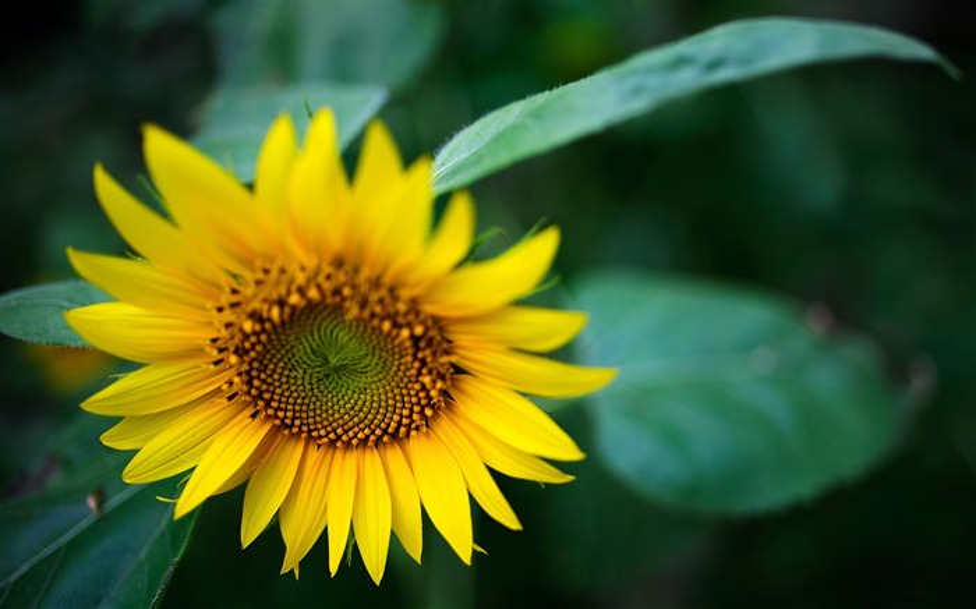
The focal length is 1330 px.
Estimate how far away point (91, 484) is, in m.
0.404
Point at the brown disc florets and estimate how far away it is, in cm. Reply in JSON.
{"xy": [331, 354], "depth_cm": 38.1}
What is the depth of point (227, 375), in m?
0.372
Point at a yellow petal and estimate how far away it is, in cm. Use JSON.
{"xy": [531, 371], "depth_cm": 33.8}
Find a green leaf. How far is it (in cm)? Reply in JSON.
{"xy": [660, 85], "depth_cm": 33.2}
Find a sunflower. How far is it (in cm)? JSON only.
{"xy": [326, 344], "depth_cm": 38.1}
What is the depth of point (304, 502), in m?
0.369
